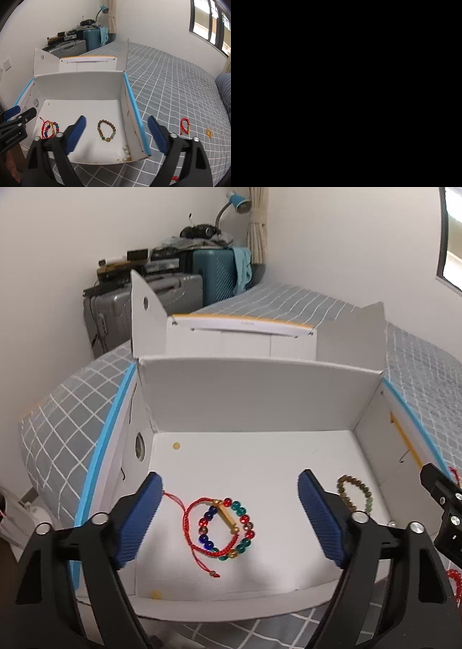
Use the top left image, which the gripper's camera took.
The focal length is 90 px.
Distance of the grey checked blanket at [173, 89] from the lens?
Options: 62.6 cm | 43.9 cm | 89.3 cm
43.9 cm
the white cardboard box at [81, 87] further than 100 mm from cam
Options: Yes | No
Yes
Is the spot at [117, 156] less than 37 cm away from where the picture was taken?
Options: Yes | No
Yes
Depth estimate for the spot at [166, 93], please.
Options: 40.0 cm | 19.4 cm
40.0 cm
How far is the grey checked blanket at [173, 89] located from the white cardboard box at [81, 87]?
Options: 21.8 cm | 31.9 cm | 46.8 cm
46.8 cm
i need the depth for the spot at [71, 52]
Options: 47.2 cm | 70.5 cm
70.5 cm
